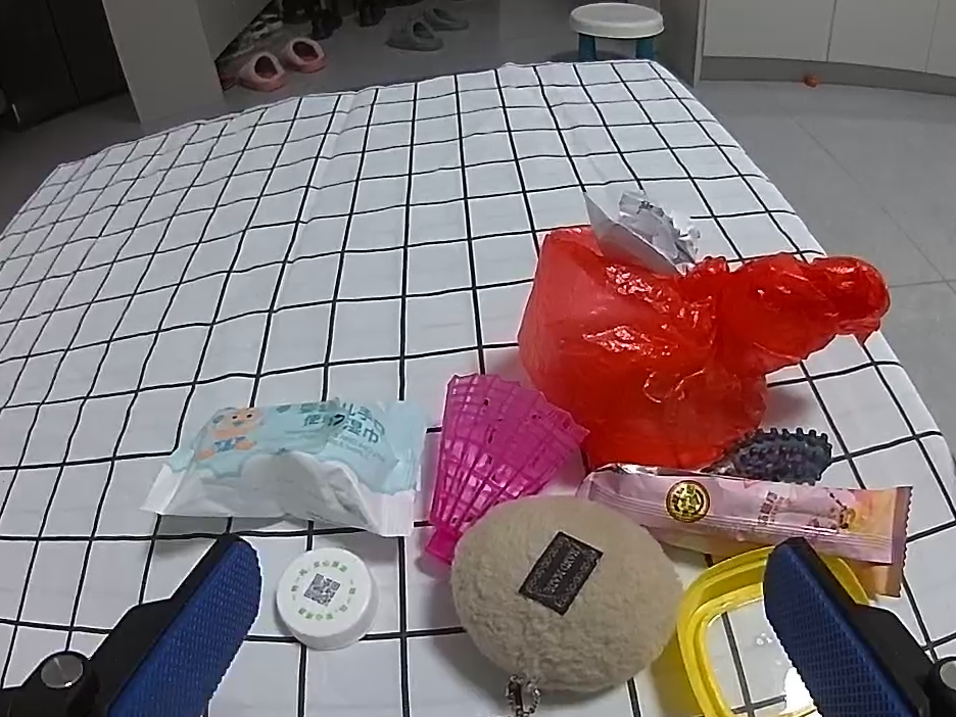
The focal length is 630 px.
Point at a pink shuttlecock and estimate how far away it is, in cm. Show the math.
Position in the image: (494, 452)
Opposite edges: (434, 465), (559, 481)
Span in pixels = √((559 - 434)² + (481 - 465)²) = 126 px
Real span ≈ 4.8 cm
Depth = focal length × real span / span in pixels = 630 × 4.8 / 126 = 24.0 cm
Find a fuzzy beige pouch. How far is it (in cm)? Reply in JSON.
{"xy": [565, 605], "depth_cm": 17.5}
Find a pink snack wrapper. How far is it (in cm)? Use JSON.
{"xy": [758, 511], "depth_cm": 20.5}
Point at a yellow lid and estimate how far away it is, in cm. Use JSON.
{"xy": [748, 653], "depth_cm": 19.5}
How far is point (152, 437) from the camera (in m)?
0.280
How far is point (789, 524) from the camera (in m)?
0.203
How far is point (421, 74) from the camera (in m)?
1.787
